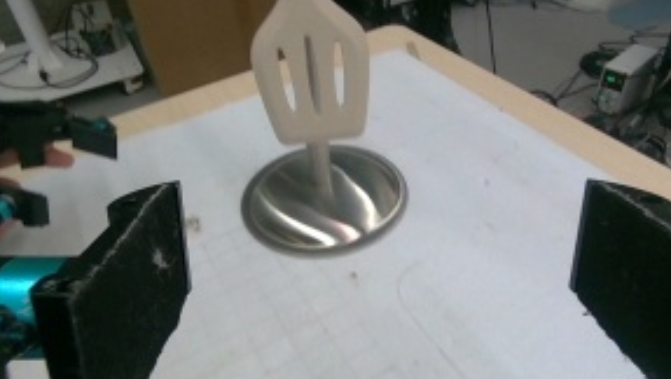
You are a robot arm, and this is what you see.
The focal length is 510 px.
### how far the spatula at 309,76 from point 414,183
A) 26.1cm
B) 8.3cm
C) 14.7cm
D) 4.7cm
C

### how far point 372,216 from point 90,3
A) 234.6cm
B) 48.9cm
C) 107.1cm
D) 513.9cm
A

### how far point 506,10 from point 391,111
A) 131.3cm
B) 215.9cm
B

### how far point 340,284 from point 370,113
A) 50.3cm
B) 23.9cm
B

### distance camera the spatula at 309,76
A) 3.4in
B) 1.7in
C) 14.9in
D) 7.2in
C

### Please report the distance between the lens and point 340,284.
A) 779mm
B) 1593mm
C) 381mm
C

